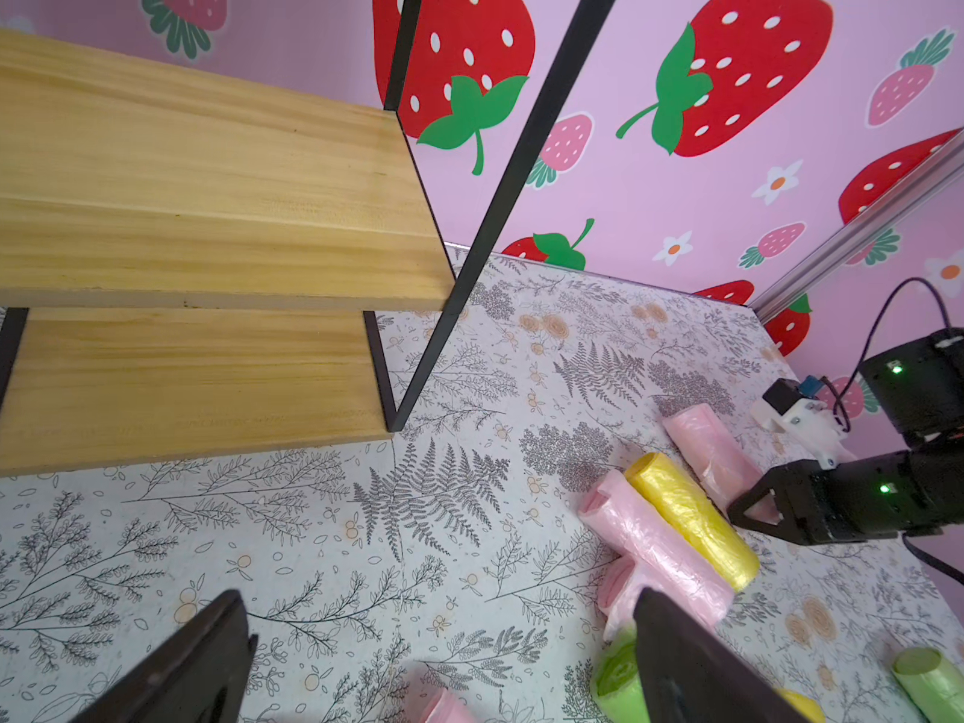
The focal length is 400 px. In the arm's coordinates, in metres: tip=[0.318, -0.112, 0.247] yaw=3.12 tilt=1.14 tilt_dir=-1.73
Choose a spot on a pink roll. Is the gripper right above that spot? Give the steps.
Pink roll: pixel (617, 513)
Where the gripper would land: (346, 670)
Error right in the picture ≈ 0.221 m
Error up in the picture ≈ 0.111 m
Picture right, in the arm's axes = (cos(yaw), sin(yaw)) = (cos(3.12), sin(3.12)) = (-1.000, 0.022)
Picture up, in the arm's axes = (-sin(yaw), cos(yaw)) = (-0.022, -1.000)
Move = error right × picture right + error up × picture up = 0.221 × (-1.000, 0.022) + 0.111 × (-0.022, -1.000) = (-0.223, -0.106) m
Target = tip + move = (0.318, -0.112) + (-0.223, -0.106) = (0.095, -0.218) m
Distance to move = √((-0.223)² + (-0.106)²) = 0.247 m
Lined up (within 0.02 m)? 0.247 ≥ 0.02, so no
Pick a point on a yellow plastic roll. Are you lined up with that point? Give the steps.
Yellow plastic roll: pixel (666, 485)
Where the gripper would land: (346, 670)
Error right in the picture ≈ 0.284 m
Error up in the picture ≈ 0.143 m
Picture right, in the arm's axes = (cos(yaw), sin(yaw)) = (cos(3.12), sin(3.12)) = (-1.000, 0.022)
Picture up, in the arm's axes = (-sin(yaw), cos(yaw)) = (-0.022, -1.000)
Move = error right × picture right + error up × picture up = 0.284 × (-1.000, 0.022) + 0.143 × (-0.022, -1.000) = (-0.287, -0.137) m
Target = tip + move = (0.318, -0.112) + (-0.287, -0.137) = (0.031, -0.249) m
Distance to move = √((-0.287)² + (-0.137)²) = 0.318 m
Lined up (within 0.02 m)? 0.318 ≥ 0.02, so no
